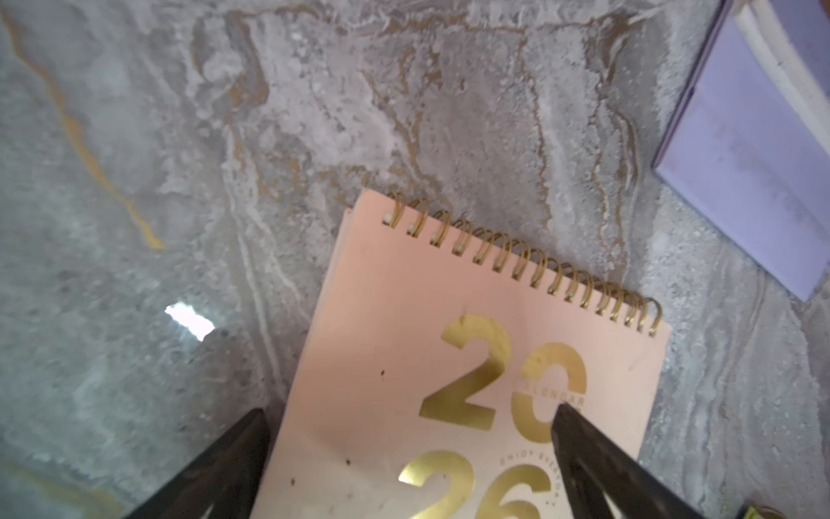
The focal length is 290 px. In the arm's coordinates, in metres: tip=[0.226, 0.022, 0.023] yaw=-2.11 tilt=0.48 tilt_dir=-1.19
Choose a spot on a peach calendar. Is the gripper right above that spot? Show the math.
Peach calendar: at (404, 336)
Where the gripper would land: (412, 419)
Error right in the picture ≈ -0.002 m
Error up in the picture ≈ 0.025 m
Picture right, in the arm's axes = (cos(yaw), sin(yaw)) = (cos(-2.11), sin(-2.11)) = (-0.513, -0.858)
Picture up, in the arm's axes = (-sin(yaw), cos(yaw)) = (0.858, -0.513)
Move = error right * picture right + error up * picture up = -0.002 * (-0.513, -0.858) + 0.025 * (0.858, -0.513) = (0.022, -0.011) m
Target = tip + move = (0.226, 0.022) + (0.022, -0.011) = (0.248, 0.011) m
Distance to move = sqrt(0.022^2 + (-0.011)^2) = 0.025 m
Lined up (within 0.02 m)? 0.025 >= 0.02, so no
